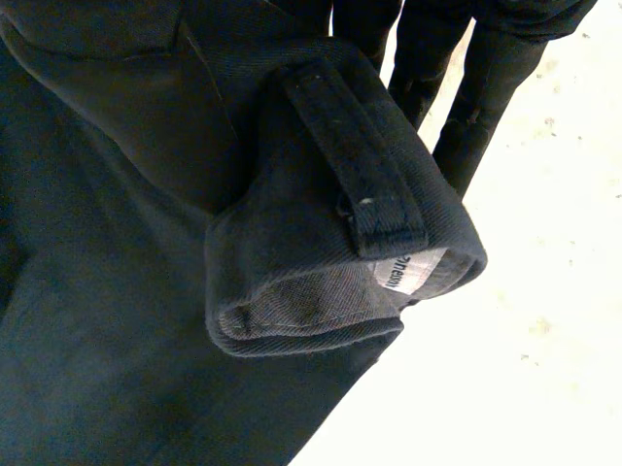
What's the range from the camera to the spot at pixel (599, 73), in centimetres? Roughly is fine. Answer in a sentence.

The camera sees the spot at pixel (599, 73) at a depth of 53 centimetres.

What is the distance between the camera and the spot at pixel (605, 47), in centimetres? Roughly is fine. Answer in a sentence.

Measured from the camera, the spot at pixel (605, 47) is 53 centimetres away.

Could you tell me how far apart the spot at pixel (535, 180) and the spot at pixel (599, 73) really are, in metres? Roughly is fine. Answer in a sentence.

A string stretched from the spot at pixel (535, 180) to the spot at pixel (599, 73) would measure 0.17 metres.

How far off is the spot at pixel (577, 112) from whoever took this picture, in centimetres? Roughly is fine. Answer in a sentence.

The spot at pixel (577, 112) sits 54 centimetres from the camera.

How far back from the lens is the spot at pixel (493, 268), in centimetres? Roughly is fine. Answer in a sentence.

Relative to the camera, the spot at pixel (493, 268) sits at a depth of 60 centimetres.

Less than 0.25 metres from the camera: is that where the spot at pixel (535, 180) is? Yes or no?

No

